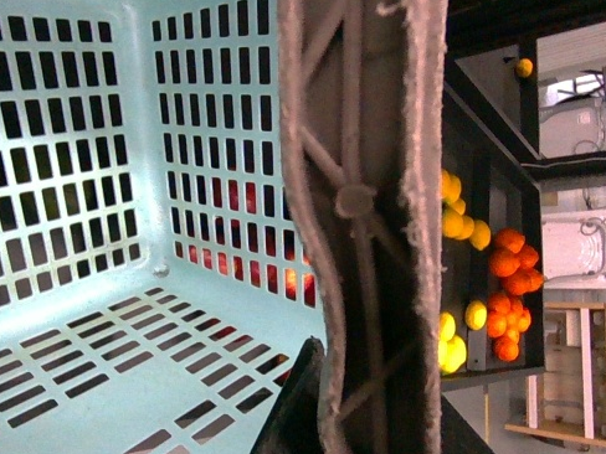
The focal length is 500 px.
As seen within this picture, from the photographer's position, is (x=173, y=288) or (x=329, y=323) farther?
(x=173, y=288)

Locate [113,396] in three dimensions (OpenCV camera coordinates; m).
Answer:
(-0.102, 0.092, 0.263)

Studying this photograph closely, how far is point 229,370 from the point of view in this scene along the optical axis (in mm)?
284

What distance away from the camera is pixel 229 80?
11.41 inches

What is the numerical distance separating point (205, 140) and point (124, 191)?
7.6 cm

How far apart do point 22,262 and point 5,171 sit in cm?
5.5

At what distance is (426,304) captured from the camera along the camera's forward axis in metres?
0.070

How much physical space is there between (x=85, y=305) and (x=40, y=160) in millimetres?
100

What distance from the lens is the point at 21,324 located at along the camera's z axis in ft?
0.999

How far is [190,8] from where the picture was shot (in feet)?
0.962

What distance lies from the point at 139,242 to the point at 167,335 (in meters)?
0.080

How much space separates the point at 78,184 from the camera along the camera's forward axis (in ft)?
1.040

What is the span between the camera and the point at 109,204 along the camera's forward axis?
0.336 m

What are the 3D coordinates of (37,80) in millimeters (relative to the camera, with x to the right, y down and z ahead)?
(-154, -85, 288)

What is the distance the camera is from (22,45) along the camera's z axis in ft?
0.916

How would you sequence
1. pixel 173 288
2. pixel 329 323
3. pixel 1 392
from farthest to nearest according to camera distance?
pixel 173 288 > pixel 1 392 > pixel 329 323

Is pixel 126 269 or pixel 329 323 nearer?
pixel 329 323

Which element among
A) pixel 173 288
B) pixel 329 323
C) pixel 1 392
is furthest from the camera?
pixel 173 288

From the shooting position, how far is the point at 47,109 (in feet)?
0.966

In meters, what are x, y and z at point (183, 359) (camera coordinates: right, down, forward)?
(-0.071, 0.079, 0.292)

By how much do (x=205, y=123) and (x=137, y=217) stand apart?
0.306 feet
